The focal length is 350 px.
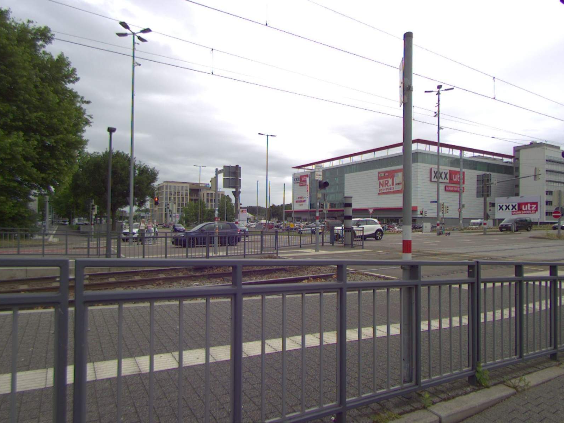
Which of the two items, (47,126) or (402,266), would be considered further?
(47,126)

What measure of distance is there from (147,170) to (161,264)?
39.9m

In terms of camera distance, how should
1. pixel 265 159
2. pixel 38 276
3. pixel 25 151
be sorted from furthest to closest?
pixel 265 159, pixel 25 151, pixel 38 276

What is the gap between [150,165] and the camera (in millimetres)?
46669

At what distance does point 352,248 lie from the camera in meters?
15.3

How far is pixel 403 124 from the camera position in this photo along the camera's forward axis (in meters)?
2.52

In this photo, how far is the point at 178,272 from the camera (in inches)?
374

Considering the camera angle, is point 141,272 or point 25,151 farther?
point 25,151

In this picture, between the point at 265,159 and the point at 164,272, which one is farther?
the point at 265,159

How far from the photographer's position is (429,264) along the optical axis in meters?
10.7

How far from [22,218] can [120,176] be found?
18.3 meters

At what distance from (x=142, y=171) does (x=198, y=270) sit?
39460 mm

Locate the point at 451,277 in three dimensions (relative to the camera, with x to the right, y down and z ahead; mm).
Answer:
(4010, 1510, 8464)

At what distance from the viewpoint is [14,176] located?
2674 centimetres

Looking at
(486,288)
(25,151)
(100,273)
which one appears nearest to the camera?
(486,288)

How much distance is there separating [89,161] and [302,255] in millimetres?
40812

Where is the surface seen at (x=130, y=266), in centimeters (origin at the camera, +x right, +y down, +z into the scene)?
(-455, 158, 1017)

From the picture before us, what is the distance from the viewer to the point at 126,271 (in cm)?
934

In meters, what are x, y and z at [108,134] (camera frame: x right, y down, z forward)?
(-6.43, -2.73, 12.55)

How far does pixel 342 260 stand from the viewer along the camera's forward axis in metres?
11.4

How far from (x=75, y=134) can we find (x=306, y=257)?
78.2 ft

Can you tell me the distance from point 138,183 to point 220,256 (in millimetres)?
35871

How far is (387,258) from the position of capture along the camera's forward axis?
11.9 metres
